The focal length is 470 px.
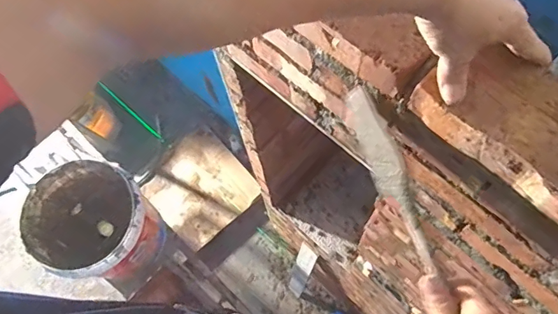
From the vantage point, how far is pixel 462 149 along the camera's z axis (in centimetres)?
43.9

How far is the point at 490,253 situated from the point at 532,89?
0.232m

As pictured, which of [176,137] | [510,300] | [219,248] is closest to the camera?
[510,300]

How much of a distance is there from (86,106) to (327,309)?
56.15 inches

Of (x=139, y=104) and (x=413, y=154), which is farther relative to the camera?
(x=139, y=104)

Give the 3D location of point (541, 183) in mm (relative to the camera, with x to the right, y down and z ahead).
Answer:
(222, 22, 391)

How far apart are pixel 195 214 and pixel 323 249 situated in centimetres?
103.5

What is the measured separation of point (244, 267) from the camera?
2.255 m

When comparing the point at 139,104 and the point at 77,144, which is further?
the point at 139,104

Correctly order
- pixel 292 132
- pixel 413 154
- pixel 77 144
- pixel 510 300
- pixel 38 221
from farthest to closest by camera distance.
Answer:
pixel 77 144 > pixel 38 221 > pixel 292 132 > pixel 510 300 > pixel 413 154

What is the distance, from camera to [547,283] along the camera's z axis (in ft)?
1.683

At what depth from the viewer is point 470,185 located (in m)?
0.495

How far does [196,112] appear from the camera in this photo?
251.9 cm

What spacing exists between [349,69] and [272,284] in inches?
72.99

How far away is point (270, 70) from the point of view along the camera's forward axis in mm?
655

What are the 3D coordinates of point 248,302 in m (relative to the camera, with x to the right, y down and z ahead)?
(-0.147, 0.696, 2.250)

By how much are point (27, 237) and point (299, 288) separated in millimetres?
1238

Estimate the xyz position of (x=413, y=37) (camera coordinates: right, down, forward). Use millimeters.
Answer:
(127, -112, 439)

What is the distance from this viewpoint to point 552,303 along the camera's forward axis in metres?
0.546

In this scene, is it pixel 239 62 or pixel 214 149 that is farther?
pixel 214 149

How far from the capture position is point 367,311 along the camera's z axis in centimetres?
164.0

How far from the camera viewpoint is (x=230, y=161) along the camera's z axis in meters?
2.506

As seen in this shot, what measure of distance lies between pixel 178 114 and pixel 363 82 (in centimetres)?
211.3
